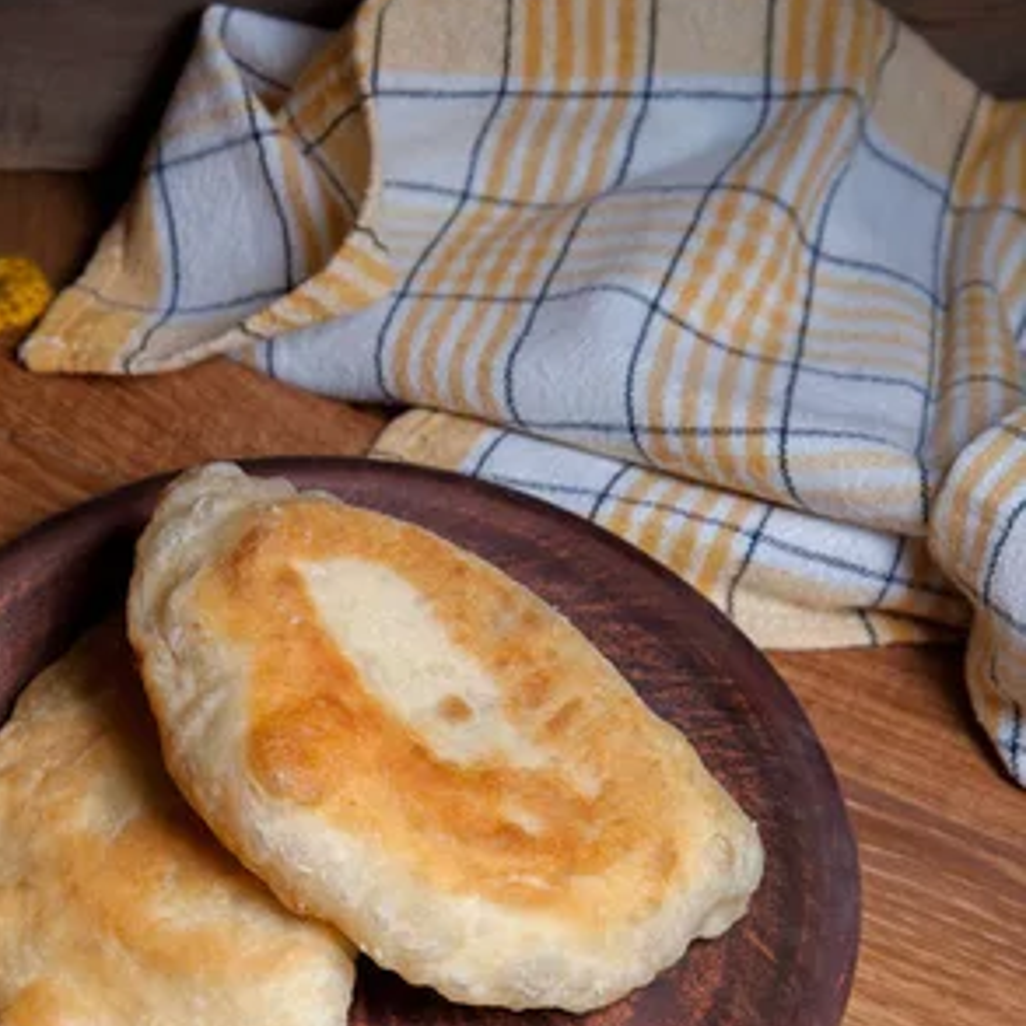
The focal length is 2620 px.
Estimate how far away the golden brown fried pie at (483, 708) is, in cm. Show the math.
Edge pixels: (148, 517), (738, 923)
Physical size ≈ 18.6 cm
Apparent size = √((738 − 148)² + (923 − 517)²) = 716 px
Distance from the camera = focal length × physical size ÷ apparent size = 2620 × 18.6 ÷ 716 = 68.1 cm
